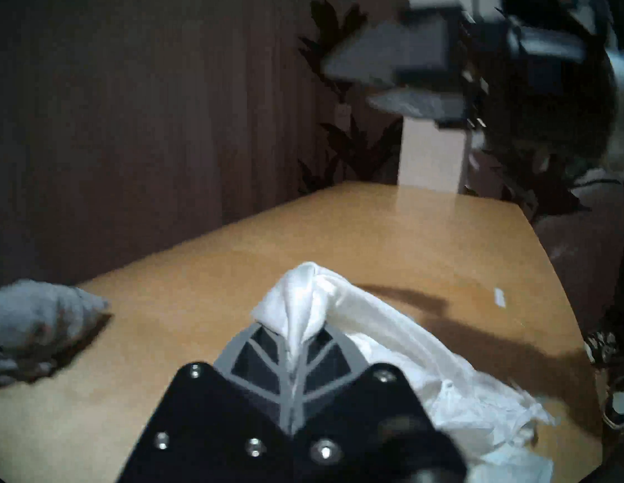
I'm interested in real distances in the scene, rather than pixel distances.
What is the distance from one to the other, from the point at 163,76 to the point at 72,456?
1071 millimetres

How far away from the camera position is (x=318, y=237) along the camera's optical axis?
20.35 inches

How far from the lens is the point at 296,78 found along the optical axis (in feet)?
4.585

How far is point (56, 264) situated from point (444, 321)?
1.000 metres

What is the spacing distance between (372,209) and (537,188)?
2.846ft

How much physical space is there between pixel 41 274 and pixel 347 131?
1.401 meters

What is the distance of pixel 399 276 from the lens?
0.387 m

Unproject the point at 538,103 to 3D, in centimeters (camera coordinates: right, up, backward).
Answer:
(11.5, 6.9, -11.6)

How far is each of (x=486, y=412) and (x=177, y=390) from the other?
0.182 m

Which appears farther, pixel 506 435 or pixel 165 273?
pixel 165 273

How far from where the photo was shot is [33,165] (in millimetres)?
583

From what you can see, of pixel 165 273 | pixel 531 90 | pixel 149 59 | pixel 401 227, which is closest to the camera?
pixel 531 90

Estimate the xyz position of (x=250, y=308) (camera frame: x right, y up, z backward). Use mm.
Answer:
(-71, -78, -309)

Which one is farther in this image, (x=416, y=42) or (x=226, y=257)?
(x=226, y=257)

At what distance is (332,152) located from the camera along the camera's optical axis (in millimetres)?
1757

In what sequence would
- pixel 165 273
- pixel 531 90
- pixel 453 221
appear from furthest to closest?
pixel 453 221, pixel 165 273, pixel 531 90

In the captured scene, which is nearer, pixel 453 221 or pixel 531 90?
pixel 531 90

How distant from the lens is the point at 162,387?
204 millimetres

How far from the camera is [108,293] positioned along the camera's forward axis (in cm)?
32.3

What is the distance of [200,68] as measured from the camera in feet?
3.030

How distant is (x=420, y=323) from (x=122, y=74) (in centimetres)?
105.8

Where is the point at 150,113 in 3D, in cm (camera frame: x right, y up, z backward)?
(-55.5, 44.7, -85.0)

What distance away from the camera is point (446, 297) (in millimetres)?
336
